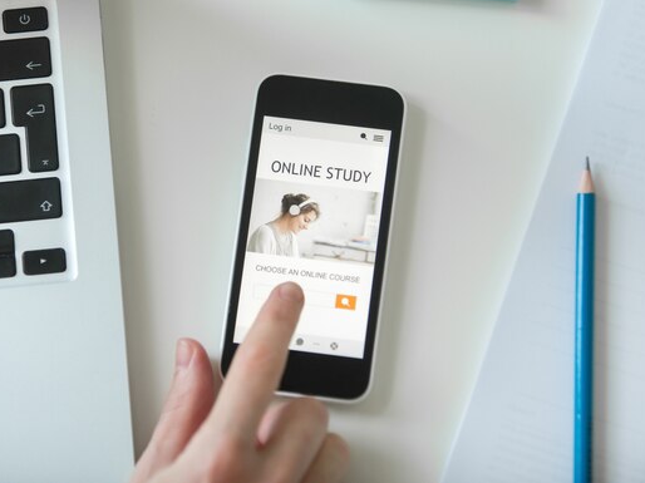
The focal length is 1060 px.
I'd like the distance from the camera to point (441, 374).
A) 26 cm
B) 42 cm
B
I'd like the distance from the camera to the black smartphone at pixel (319, 226).
A) 42 cm
B) 23 cm
C) 76 cm
A
I'd like the distance from the camera to the keyboard key at pixel (8, 202).
A) 76 cm
B) 40 cm
B
I'd like the distance from the camera to point (250, 118).
A) 42 cm
B) 90 cm
C) 62 cm
A
I'd like the distance from the camera to point (556, 341).
A) 29 cm
B) 42 cm
B
I'd like the distance from the camera to point (581, 244).
A) 80 cm
B) 42 cm
B
Taking depth into account, what's the distance between the black smartphone at pixel (319, 226) and the keyboard key at pixel (8, 202)?
A) 8 cm
B) 12 cm
B
